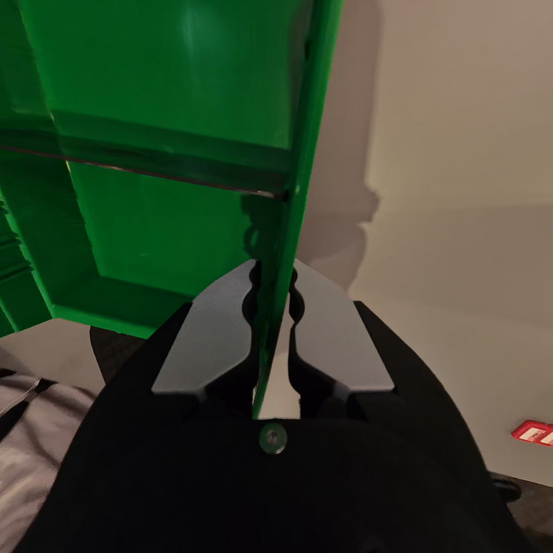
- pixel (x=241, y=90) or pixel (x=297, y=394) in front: pixel (x=241, y=90)
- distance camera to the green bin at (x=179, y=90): 5.9 inches
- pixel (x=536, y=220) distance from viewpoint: 6.0 inches
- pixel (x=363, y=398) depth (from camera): 2.4 inches
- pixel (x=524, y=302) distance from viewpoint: 7.2 inches
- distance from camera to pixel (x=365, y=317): 3.5 inches
